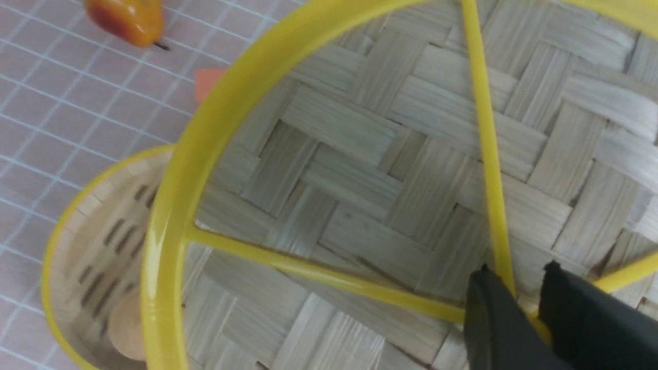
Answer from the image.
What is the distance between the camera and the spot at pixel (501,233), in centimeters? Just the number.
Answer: 14.2
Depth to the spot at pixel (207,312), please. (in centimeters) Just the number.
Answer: 16.2
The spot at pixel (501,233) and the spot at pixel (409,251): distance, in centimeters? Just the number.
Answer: 2.8
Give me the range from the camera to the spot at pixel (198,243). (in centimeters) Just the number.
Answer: 16.3
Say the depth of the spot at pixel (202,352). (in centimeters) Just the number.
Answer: 16.1
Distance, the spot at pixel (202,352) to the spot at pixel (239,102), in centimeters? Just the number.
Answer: 8.8
